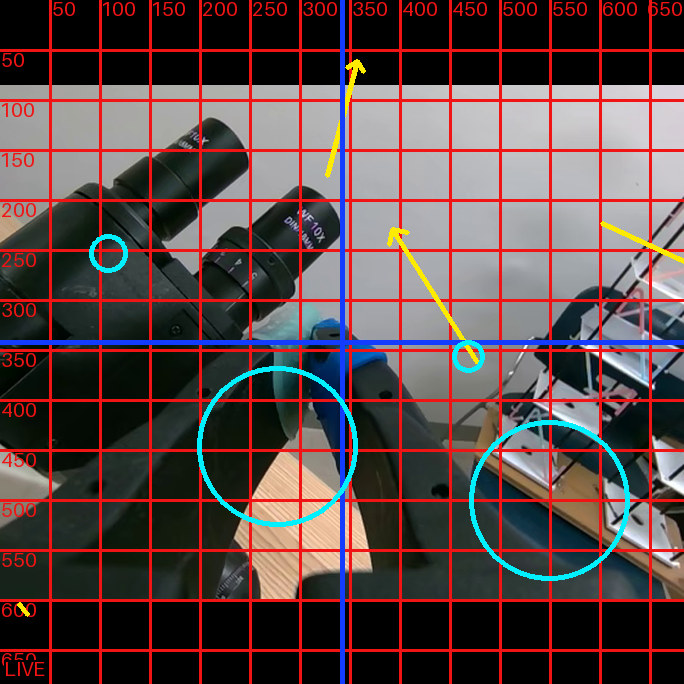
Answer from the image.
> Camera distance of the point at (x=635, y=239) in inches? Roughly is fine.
approx. 46 in
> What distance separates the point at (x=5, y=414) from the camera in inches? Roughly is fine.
approx. 5 in
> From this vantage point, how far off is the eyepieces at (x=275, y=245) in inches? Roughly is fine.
approx. 7 in
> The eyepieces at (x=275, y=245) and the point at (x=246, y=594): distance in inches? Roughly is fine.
approx. 9 in
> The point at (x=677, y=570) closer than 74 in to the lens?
yes
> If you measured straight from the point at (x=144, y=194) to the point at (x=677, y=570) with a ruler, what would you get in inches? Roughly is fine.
approx. 50 in
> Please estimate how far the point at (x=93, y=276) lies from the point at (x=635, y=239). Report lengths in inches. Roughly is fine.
approx. 52 in
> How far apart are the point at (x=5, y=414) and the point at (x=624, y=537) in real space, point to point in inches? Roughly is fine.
approx. 47 in
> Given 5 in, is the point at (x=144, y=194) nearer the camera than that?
no
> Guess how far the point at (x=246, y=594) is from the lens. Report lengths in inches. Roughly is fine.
approx. 11 in
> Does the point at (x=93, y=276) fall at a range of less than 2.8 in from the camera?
no
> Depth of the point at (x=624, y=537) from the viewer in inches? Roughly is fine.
approx. 40 in
